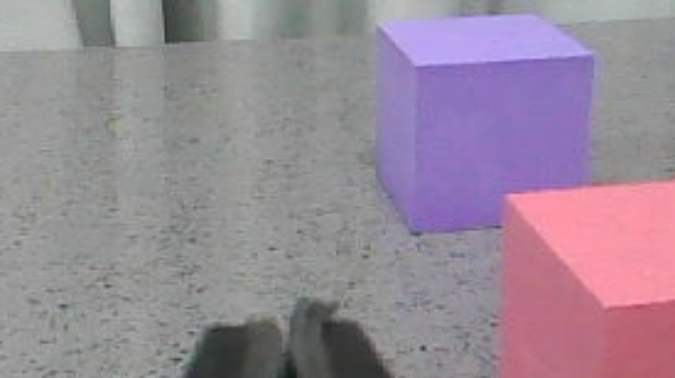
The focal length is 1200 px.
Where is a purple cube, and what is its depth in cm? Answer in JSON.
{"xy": [482, 96], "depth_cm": 39.4}
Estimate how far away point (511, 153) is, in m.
0.40
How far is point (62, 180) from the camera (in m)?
0.47
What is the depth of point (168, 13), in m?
0.68
